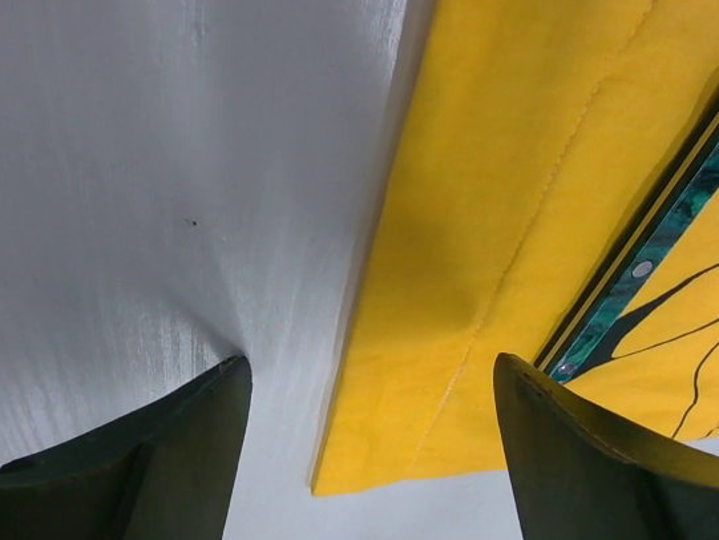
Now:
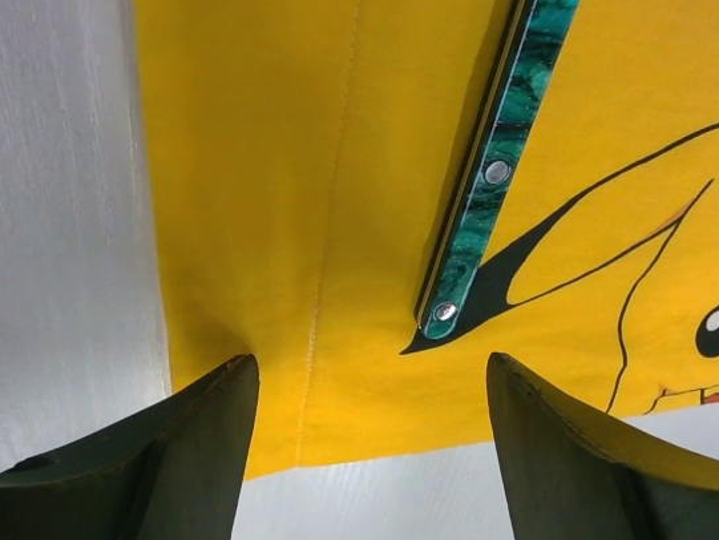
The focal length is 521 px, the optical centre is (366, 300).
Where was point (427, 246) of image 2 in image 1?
[562, 317]
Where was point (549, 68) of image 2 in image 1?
[710, 194]
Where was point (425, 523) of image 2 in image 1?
[491, 522]
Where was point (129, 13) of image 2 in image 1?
[388, 156]
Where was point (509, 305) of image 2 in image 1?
[612, 358]
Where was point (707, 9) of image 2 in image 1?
out of view
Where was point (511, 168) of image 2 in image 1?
[654, 265]
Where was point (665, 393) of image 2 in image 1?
out of view
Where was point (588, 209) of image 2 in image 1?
[699, 287]
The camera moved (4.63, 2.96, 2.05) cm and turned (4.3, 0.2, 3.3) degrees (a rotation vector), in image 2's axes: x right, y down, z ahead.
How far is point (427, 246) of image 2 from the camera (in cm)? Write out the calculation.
Same point in image 1: (562, 317)
Lens distortion: small
With the camera's turn undone = (562, 317) rotated by (-4.3, -0.2, -3.3) degrees = (563, 345)
Parallax in x = 563 - 427 = 136 px
Pixels from centre = 563 - 366 = 197 px
Depth = (focal length * move right - pixels from centre * move ahead) / parallax = (521 * 4.63 - 197 * 2.05) / 136 = (2412.23 - 403.85) / 136 = 2008.38 / 136 = 14.8 cm
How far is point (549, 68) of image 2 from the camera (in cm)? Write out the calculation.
Same point in image 1: (710, 194)
Lens distortion: small
With the camera's turn undone = (710, 194) rotated by (-4.3, -0.2, -3.3) degrees = (697, 215)
Parallax in x = 697 - 549 = 148 px
Pixels from centre = 697 - 366 = 331 px
Depth = (focal length * move right - pixels from centre * move ahead) / parallax = (521 * 4.63 - 331 * 2.05) / 148 = (2412.23 - 678.55) / 148 = 1733.68 / 148 = 11.7 cm
